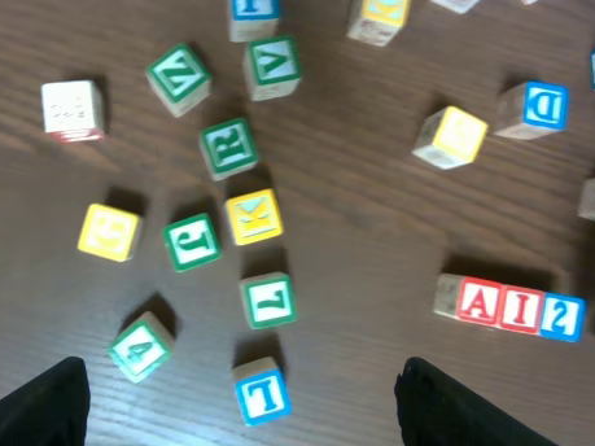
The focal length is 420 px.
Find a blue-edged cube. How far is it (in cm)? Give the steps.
Pixel: (532, 117)
Opposite edges: (530, 138), (536, 82)
Size in pixels = √((536 − 530)² + (138 − 82)²) = 56 px
Physical size ≈ 3.9 cm
Distance = focal length × physical size / size in pixels = 420 × 3.9 / 56 = 29.2 cm
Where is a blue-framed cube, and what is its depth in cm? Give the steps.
Pixel: (564, 309)
Opposite edges: (559, 340), (567, 295)
Size in pixels = √((567 − 559)² + (340 − 295)²) = 46 px
Physical size ≈ 3.1 cm
Distance = focal length × physical size / size in pixels = 420 × 3.1 / 46 = 28.3 cm
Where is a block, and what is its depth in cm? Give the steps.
Pixel: (178, 75)
Opposite edges: (162, 57), (197, 102)
Size in pixels = √((197 − 162)² + (102 − 57)²) = 57 px
Physical size ≈ 3.6 cm
Distance = focal length × physical size / size in pixels = 420 × 3.6 / 57 = 26.5 cm
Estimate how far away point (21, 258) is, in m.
0.285
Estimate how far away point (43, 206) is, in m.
0.287
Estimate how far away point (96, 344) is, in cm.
28.9
